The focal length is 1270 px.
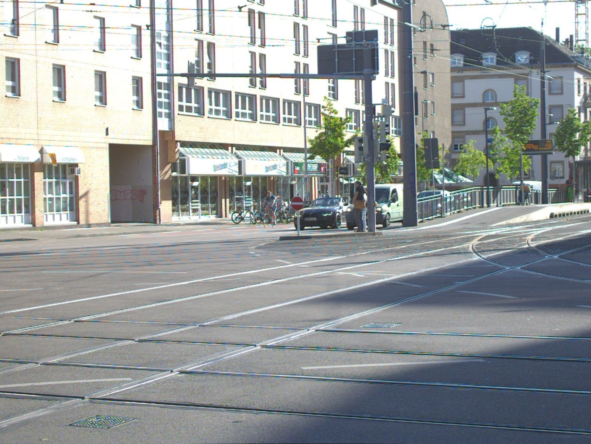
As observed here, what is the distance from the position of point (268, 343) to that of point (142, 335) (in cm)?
142

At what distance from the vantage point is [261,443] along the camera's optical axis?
715 cm

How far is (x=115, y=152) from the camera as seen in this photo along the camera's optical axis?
214ft

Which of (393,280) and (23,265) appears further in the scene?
(23,265)

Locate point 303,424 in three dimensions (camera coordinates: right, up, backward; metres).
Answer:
(0.05, -1.21, -7.64)

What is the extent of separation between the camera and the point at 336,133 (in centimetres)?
7914

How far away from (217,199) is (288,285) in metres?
60.7

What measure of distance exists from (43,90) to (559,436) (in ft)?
177

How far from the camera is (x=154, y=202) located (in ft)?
232

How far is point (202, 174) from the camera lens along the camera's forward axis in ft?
250

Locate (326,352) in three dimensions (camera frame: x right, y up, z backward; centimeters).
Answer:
(27, -112, -1099)

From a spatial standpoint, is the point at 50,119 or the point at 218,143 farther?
the point at 218,143

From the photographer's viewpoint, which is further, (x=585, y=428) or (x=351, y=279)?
(x=351, y=279)

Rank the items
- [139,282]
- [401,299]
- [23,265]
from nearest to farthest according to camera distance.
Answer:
[401,299]
[139,282]
[23,265]

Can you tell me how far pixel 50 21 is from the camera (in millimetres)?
59606

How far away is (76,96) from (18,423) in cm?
5523

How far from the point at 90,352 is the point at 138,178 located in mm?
60474

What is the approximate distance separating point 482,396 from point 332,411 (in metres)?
1.24

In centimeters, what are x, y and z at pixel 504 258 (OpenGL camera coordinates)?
(390, -68, -2369)

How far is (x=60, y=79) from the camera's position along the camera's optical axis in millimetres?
60436

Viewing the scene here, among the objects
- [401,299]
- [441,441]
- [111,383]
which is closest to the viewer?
[441,441]

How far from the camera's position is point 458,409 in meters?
8.33

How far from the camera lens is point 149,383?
9526 millimetres
